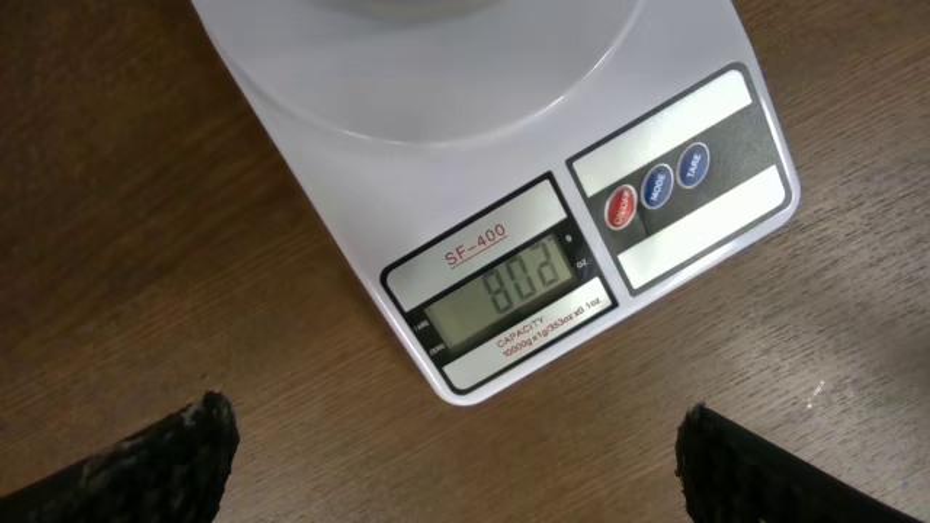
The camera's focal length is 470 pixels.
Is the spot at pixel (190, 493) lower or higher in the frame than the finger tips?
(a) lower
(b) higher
(a) lower

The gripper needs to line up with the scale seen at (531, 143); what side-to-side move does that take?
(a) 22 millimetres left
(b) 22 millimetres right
(b) 22 millimetres right

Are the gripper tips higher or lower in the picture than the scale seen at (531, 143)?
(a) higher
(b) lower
(b) lower

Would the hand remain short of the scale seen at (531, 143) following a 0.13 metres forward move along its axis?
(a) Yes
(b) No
(b) No

